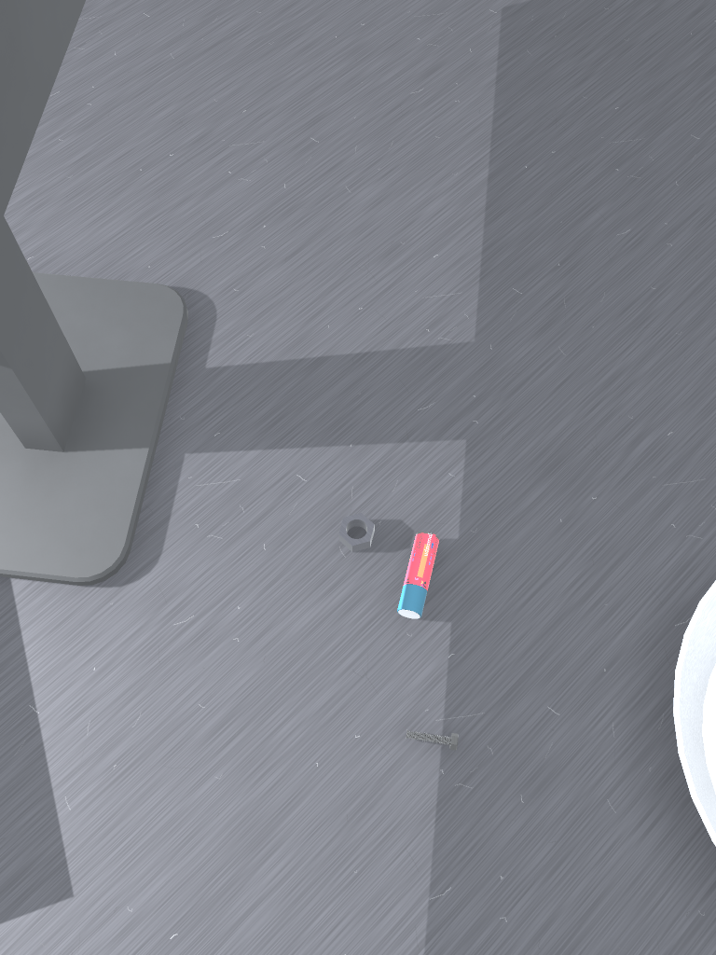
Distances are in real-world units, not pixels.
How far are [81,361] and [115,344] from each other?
2.4 centimetres

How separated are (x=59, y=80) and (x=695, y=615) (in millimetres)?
627

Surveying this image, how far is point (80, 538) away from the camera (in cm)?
56.0

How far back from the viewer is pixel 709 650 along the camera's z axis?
0.515 meters

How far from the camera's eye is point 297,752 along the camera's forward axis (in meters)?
0.511

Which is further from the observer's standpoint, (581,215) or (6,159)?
(581,215)

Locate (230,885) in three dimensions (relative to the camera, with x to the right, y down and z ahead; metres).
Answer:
(-0.065, 0.210, 0.482)

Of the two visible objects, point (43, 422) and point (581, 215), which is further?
point (581, 215)

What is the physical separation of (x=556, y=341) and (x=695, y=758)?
11.06 inches

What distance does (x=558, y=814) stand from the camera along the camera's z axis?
0.495m

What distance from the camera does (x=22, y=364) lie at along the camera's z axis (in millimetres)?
516

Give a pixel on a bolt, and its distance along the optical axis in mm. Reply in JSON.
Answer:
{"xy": [436, 739], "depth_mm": 508}

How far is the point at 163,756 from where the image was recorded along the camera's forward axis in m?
0.512

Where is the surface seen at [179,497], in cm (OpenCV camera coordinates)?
(-11.1, 1.2, 58.2)

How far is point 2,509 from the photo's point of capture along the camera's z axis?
0.569 metres

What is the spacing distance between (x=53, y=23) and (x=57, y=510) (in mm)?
296

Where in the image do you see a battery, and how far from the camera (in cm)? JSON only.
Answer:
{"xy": [418, 574], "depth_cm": 54.1}

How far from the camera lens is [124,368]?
61.4 centimetres

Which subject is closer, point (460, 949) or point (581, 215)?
point (460, 949)
